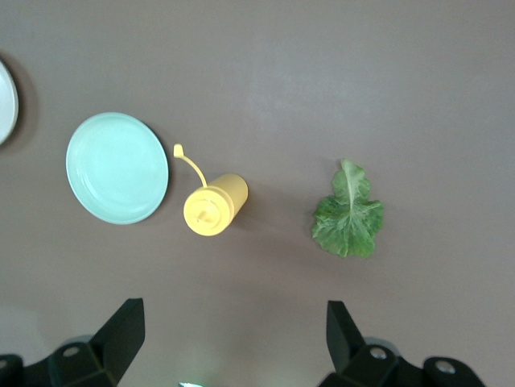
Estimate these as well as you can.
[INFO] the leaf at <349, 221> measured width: 0.11 metres
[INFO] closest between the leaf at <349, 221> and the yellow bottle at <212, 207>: the yellow bottle
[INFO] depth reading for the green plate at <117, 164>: 0.57 metres
